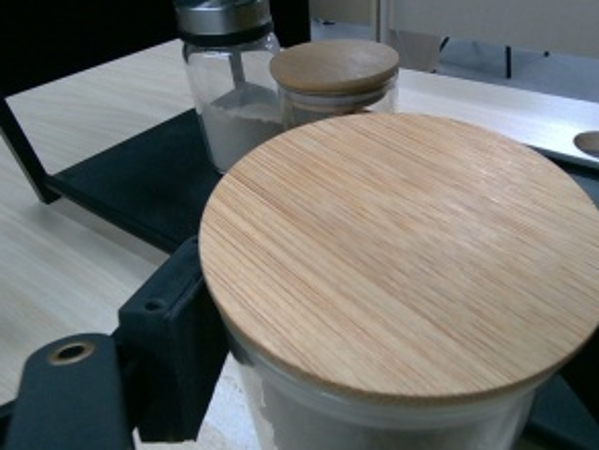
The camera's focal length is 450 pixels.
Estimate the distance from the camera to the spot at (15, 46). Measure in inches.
37.4
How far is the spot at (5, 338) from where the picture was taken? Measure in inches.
9.1
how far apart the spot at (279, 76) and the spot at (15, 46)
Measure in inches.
38.0
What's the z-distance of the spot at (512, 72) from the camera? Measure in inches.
82.4
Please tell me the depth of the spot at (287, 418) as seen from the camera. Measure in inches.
2.5
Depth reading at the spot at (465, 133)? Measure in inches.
3.1
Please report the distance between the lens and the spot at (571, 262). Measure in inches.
2.2
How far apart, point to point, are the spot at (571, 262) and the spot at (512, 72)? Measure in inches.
94.4
